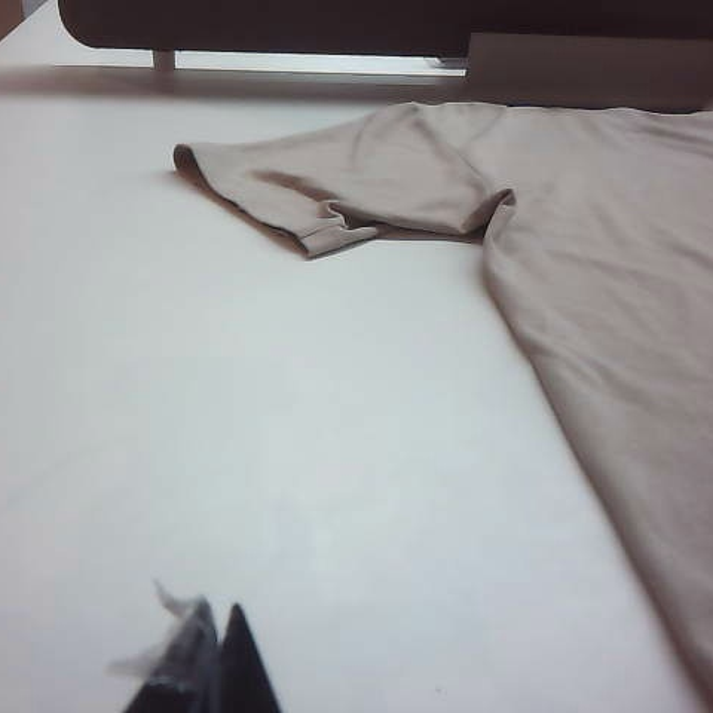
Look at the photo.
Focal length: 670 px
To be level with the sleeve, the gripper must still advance 439mm.
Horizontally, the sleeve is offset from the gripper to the right.
